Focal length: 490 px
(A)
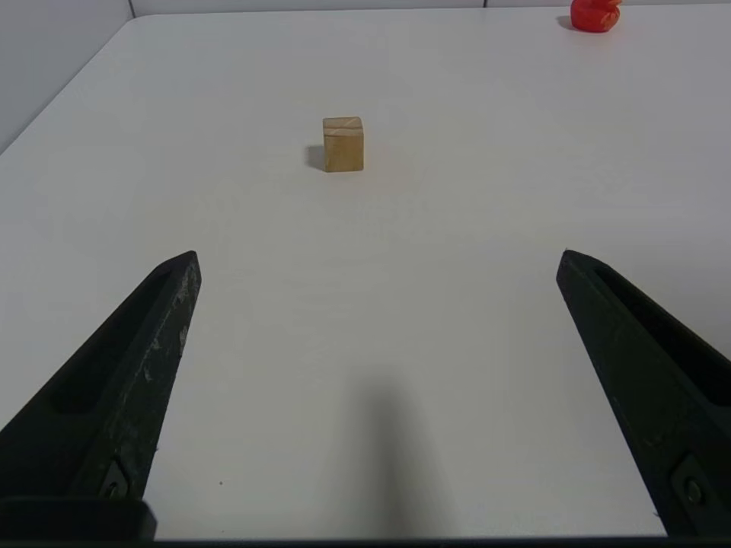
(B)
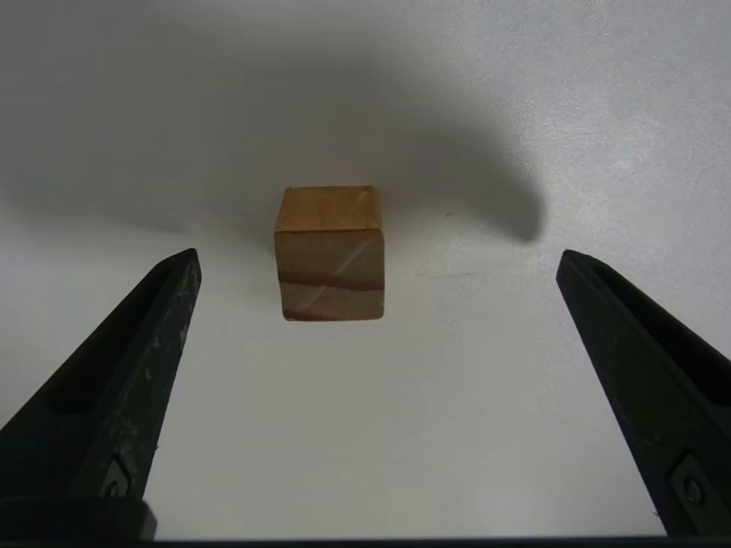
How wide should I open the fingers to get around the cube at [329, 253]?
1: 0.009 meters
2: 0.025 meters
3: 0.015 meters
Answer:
2
